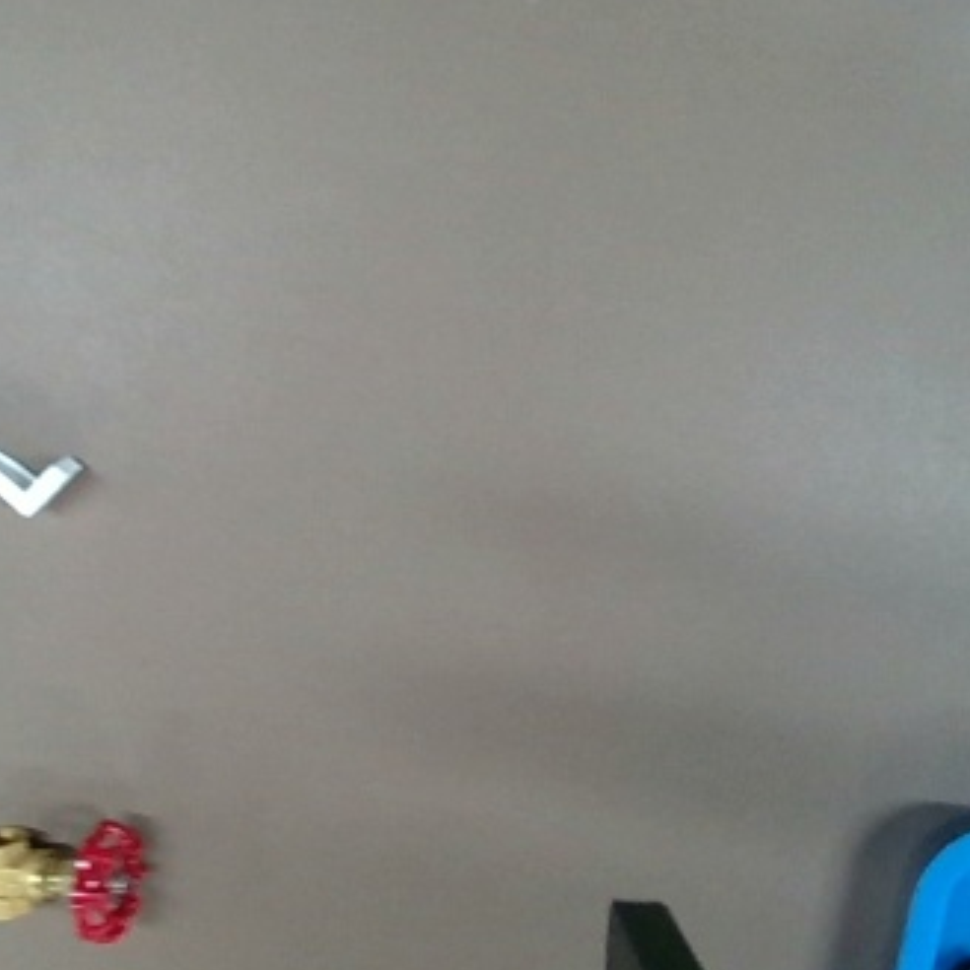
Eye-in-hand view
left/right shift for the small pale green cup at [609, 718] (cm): can't see any small pale green cup
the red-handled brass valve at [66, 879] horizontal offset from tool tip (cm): 11.0 to the left
